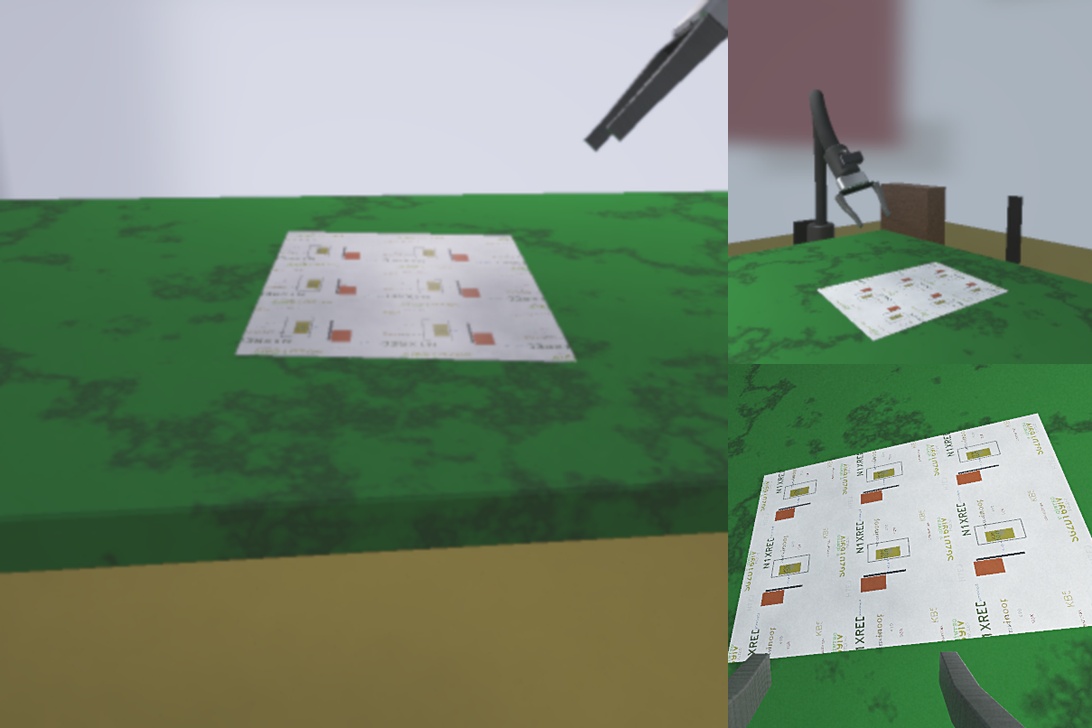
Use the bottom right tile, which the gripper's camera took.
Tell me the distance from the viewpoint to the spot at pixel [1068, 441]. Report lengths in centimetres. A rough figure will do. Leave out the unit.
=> 30
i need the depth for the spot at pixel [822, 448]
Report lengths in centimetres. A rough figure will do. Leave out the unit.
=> 36
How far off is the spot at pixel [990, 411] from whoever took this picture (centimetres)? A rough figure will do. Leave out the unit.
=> 34
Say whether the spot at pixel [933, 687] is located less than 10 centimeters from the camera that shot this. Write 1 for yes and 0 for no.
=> 0
